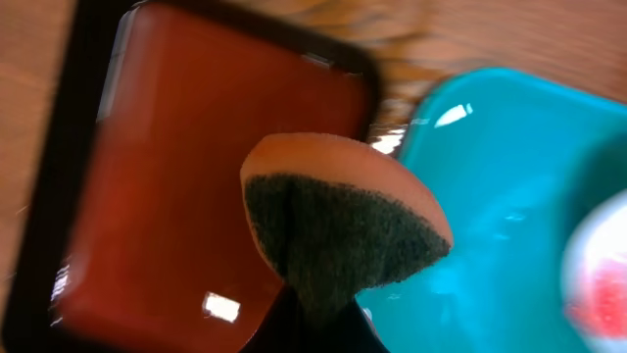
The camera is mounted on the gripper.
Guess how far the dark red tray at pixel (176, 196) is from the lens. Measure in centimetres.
The camera is separated from the dark red tray at pixel (176, 196) by 23.1 centimetres.

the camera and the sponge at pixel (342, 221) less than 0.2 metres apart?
Yes

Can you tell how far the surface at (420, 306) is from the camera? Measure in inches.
From where the picture was taken, the surface at (420, 306) is about 9.1 inches away.

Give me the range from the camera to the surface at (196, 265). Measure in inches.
Seen from the camera, the surface at (196, 265) lies at a depth of 9.3 inches.

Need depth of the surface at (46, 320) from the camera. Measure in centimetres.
In camera coordinates, the surface at (46, 320) has a depth of 23.6 centimetres.

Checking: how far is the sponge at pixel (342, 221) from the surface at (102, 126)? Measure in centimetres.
A string stretched from the sponge at pixel (342, 221) to the surface at (102, 126) would measure 22.4 centimetres.

